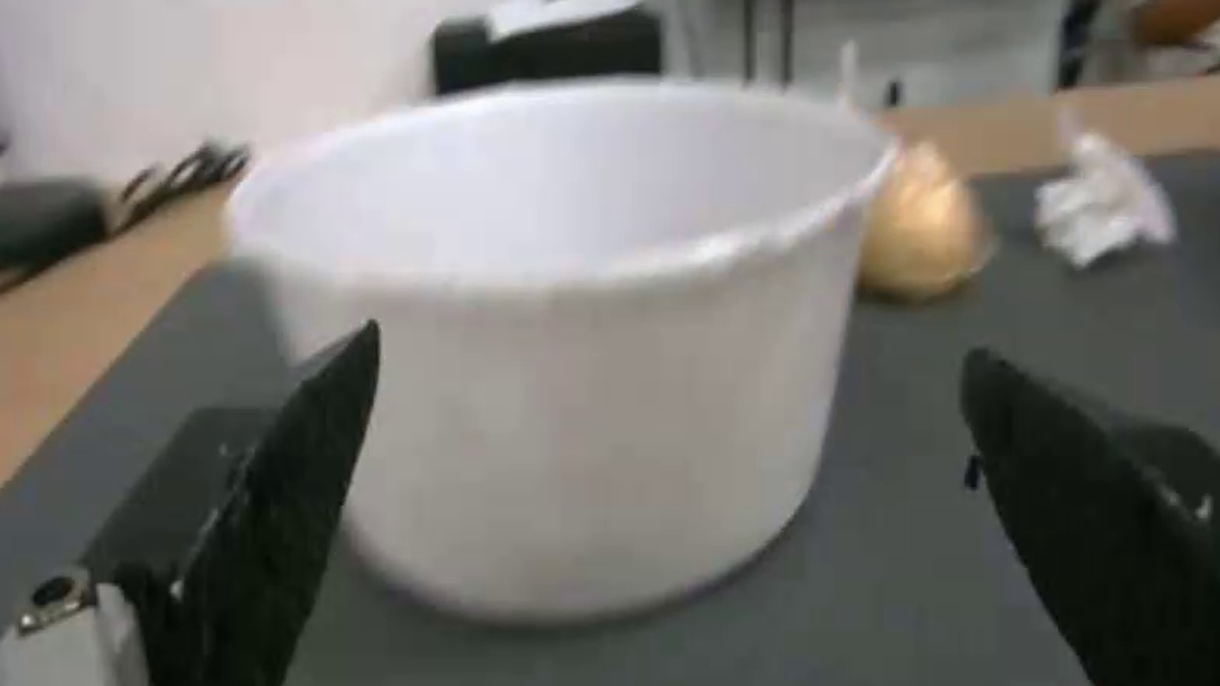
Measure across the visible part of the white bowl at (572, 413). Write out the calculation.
Actual size ≈ 21.4 cm
Edge pixels: (551, 82), (585, 616)
Size in the image = √((585 - 551)² + (616 - 82)²) = 535 px
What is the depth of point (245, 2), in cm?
72.3
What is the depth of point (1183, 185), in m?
0.545
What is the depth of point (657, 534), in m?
0.234
